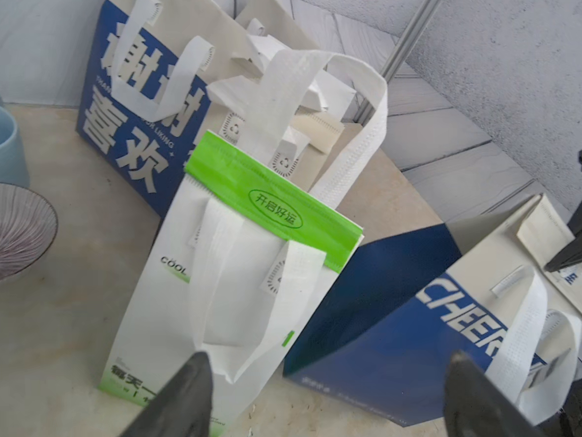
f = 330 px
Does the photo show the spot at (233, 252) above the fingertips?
Yes.

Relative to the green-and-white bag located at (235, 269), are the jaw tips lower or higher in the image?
The jaw tips are lower in the image.

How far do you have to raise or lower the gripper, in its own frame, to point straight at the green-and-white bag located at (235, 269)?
The gripper should go 2.3 inches down.

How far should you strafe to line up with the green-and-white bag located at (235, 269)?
Roughly 2.1 inches to the left.

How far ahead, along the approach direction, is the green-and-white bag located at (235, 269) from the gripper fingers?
Around 3.8 inches forward.

